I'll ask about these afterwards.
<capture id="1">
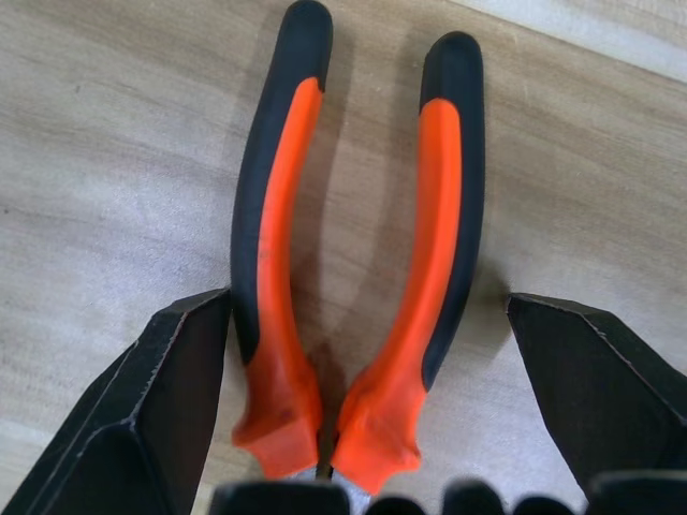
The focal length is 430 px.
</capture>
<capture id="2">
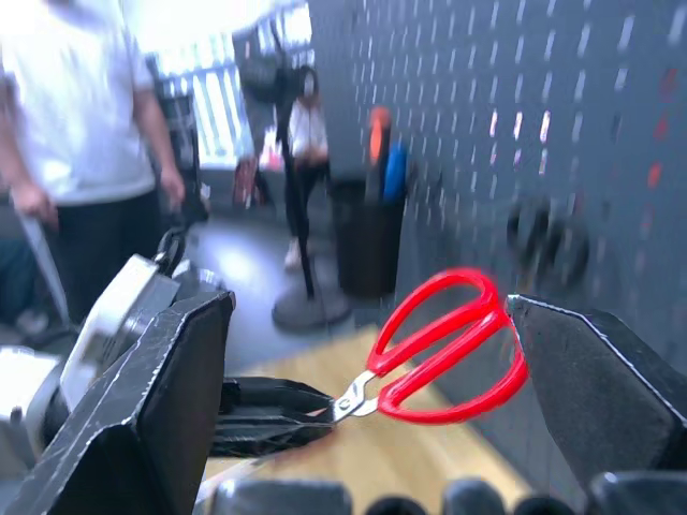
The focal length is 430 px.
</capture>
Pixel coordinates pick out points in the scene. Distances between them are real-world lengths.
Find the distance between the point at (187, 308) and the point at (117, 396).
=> 25mm
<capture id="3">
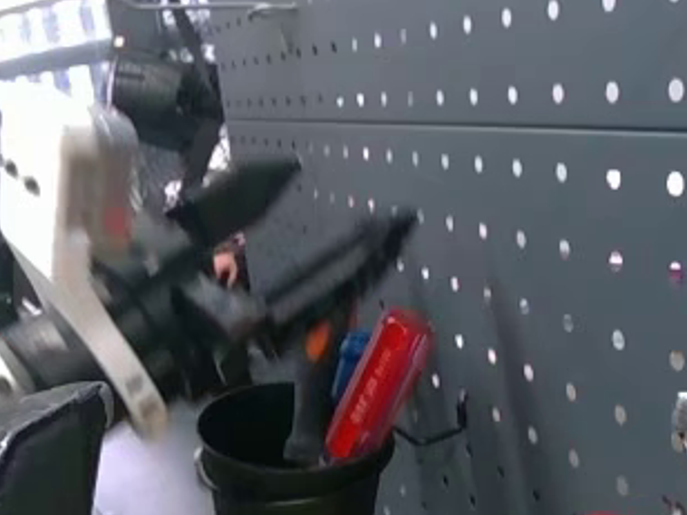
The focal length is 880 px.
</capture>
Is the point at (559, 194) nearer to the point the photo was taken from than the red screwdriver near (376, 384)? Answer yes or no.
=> yes
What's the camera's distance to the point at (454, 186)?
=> 336mm
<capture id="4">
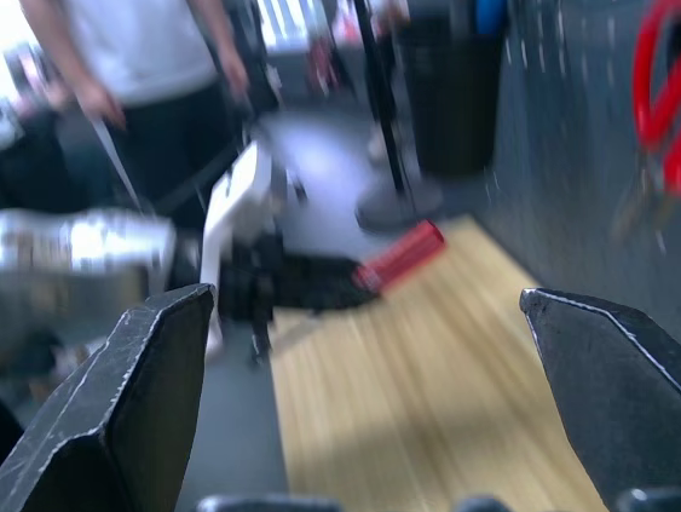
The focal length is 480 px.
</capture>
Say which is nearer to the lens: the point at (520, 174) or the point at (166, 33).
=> the point at (520, 174)
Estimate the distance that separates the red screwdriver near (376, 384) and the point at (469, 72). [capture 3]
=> 123mm
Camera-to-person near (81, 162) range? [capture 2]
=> 1143mm
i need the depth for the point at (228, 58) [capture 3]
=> 574mm
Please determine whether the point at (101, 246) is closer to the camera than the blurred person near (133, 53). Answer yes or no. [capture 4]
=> yes
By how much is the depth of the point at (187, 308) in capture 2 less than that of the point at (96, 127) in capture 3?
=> 176mm
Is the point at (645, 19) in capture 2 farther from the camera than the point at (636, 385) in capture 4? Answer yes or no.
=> yes
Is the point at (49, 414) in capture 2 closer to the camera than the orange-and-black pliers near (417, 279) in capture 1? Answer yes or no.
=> no
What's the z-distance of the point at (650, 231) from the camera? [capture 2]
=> 228mm
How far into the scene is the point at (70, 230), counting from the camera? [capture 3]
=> 268mm
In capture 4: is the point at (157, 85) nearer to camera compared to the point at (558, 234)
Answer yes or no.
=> no
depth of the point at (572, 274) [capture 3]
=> 280mm
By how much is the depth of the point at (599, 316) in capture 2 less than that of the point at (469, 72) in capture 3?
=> 235mm
